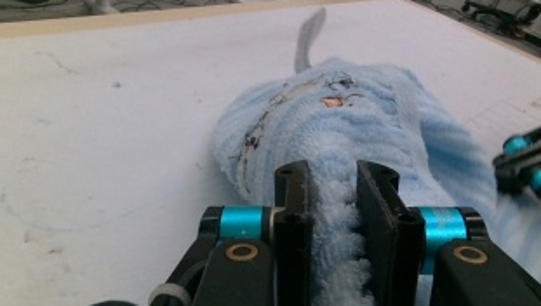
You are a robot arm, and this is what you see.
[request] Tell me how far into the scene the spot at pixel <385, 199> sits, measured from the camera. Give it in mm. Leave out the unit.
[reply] 86
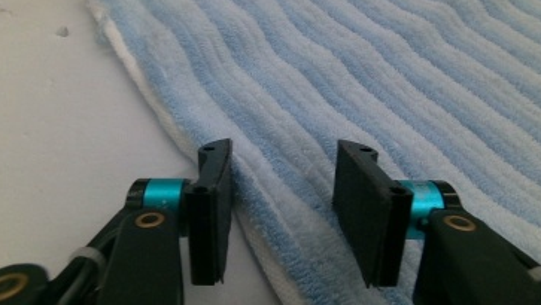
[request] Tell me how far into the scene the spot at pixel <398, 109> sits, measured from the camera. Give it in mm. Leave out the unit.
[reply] 139
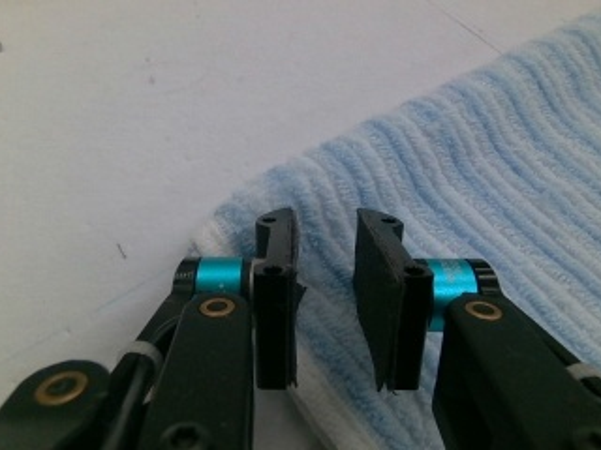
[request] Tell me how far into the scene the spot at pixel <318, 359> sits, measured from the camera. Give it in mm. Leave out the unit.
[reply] 89
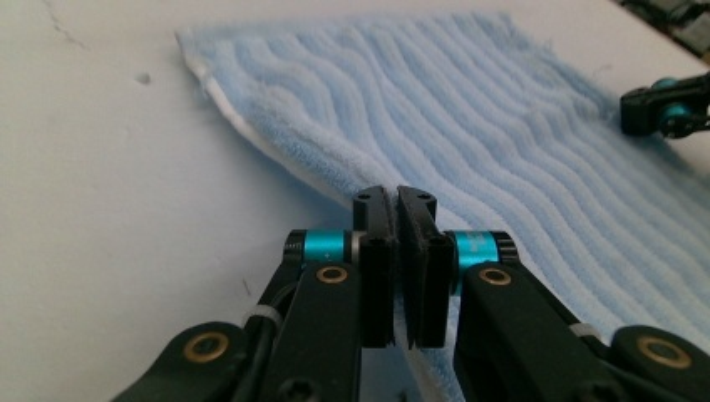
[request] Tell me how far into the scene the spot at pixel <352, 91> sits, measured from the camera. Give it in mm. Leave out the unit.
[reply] 178
